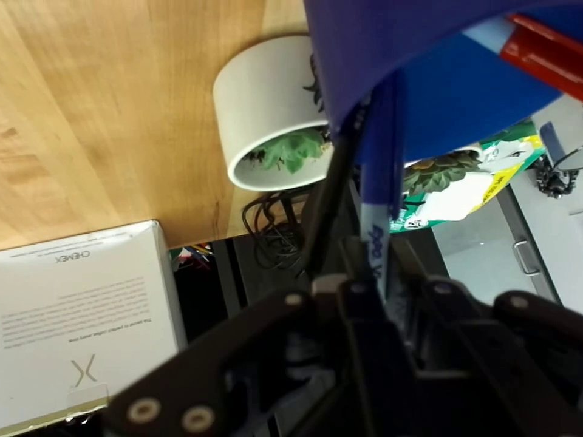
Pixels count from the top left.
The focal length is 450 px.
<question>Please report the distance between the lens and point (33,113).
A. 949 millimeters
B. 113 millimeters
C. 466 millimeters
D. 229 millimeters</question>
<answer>D</answer>
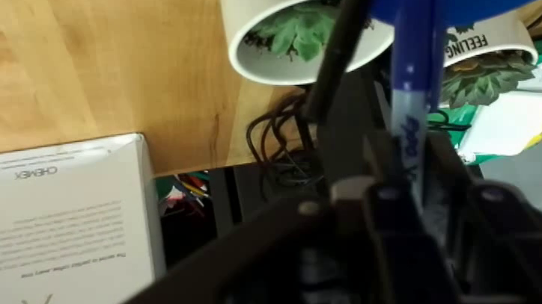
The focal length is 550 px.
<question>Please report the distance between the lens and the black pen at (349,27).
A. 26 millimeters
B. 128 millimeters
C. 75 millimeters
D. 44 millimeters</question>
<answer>B</answer>
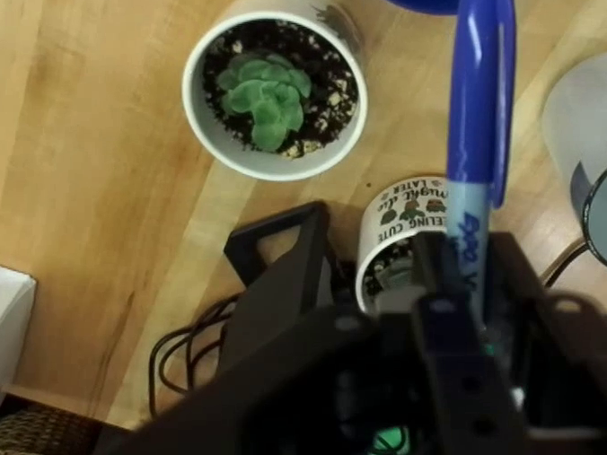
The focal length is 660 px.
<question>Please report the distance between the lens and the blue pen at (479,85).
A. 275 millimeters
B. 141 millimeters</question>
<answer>B</answer>
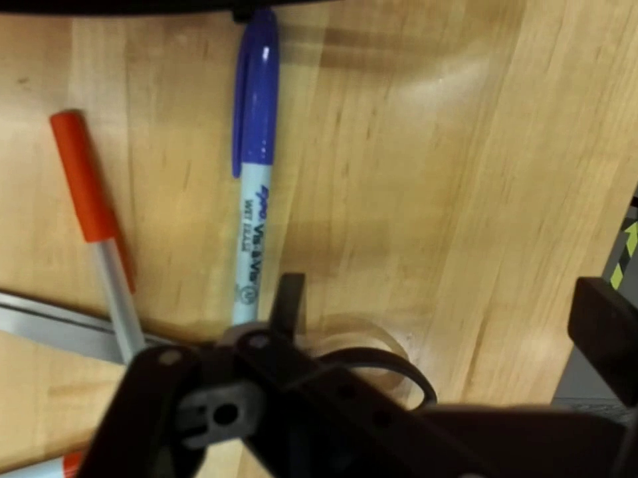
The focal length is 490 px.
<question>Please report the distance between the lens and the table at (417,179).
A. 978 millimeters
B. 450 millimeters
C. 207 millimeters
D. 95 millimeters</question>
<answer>C</answer>
